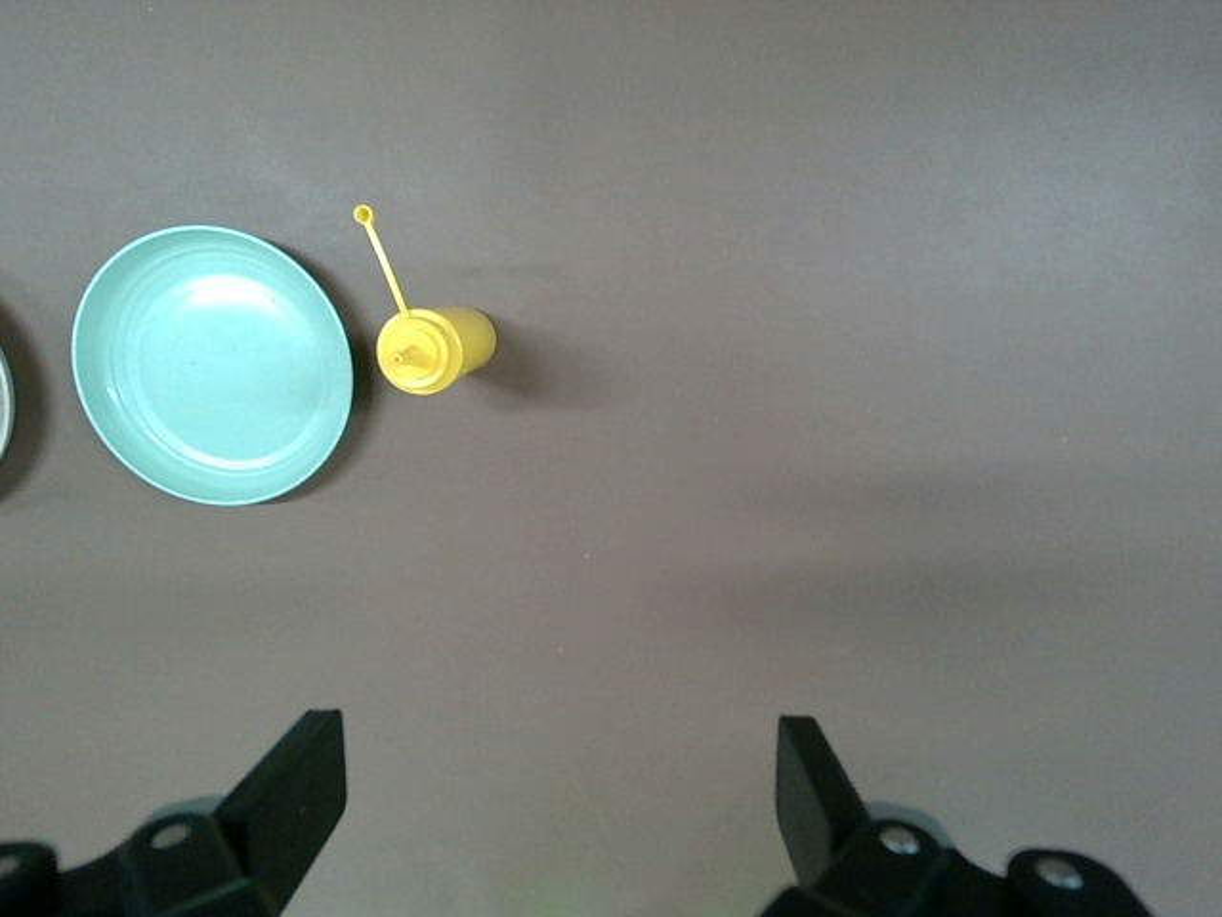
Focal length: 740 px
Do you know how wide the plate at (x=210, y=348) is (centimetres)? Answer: Looks like 19.8 centimetres.
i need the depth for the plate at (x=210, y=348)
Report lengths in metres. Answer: It's about 0.539 metres away.
